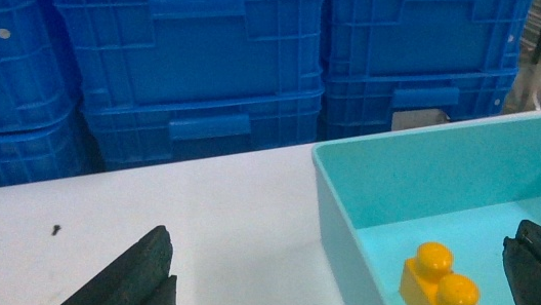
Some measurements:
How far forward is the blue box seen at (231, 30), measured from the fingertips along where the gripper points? Approximately 42 centimeters.
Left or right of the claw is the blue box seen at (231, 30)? Hmm, left.
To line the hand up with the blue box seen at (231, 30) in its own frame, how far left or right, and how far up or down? The gripper should go 10 centimeters to the left and 7 centimeters down.
